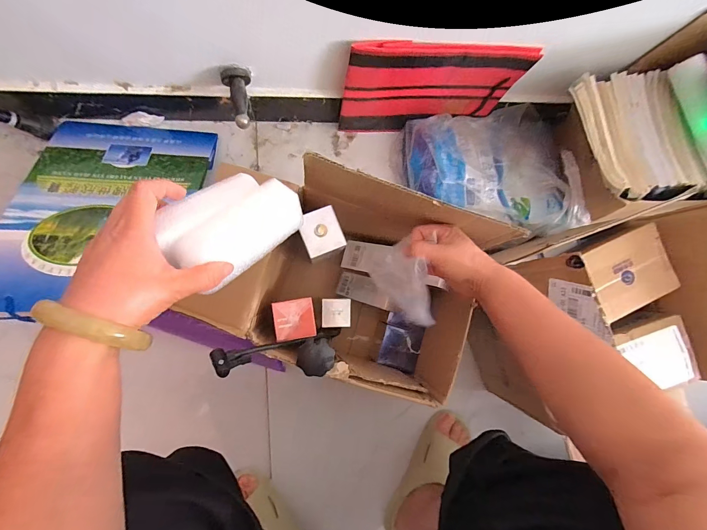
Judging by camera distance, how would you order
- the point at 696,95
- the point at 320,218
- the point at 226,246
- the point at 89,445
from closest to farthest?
the point at 89,445 < the point at 226,246 < the point at 320,218 < the point at 696,95

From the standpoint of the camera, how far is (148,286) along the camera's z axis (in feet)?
0.788

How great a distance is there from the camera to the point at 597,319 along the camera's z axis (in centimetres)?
38.8

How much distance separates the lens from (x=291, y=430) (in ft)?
1.990

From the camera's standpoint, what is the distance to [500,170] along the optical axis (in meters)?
0.599

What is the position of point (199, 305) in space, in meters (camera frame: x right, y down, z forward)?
(-0.192, 0.050, 0.416)

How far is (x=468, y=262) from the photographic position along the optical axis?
0.355 metres

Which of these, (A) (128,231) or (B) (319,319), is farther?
(B) (319,319)

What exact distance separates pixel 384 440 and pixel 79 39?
0.780 m

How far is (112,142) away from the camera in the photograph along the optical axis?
55.0cm

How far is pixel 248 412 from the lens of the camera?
59.2 centimetres

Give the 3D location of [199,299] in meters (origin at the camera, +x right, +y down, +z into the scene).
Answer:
(-0.191, 0.043, 0.415)

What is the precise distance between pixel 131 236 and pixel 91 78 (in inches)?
16.57

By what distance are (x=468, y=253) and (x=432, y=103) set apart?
352 mm

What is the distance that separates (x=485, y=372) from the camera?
0.620m

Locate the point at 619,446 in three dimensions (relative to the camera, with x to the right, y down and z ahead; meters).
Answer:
(0.194, 0.132, 0.243)

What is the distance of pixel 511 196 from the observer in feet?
2.027

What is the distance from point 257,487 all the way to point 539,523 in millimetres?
435

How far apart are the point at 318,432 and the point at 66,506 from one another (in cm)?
46.1

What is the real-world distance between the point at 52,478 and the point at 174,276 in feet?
0.451

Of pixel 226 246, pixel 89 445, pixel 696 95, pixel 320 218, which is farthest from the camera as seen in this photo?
pixel 696 95

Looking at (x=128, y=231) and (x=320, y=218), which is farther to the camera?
(x=320, y=218)

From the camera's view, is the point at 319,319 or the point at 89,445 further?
the point at 319,319
